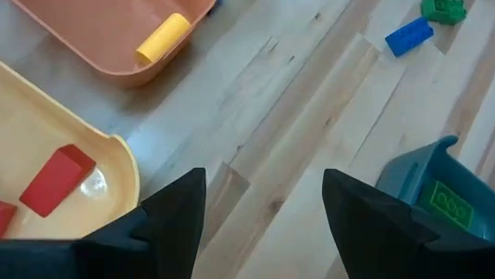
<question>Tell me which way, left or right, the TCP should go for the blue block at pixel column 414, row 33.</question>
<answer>right</answer>
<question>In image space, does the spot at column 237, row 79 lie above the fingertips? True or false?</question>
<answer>true</answer>
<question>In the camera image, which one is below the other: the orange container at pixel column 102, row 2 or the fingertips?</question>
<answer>the fingertips</answer>
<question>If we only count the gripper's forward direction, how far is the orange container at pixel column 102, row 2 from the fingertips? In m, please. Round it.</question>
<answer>0.25m</answer>
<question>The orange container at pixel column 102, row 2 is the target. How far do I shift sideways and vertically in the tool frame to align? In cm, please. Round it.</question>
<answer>left: 16cm; up: 8cm</answer>
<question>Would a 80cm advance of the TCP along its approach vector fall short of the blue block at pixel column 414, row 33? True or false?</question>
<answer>false</answer>
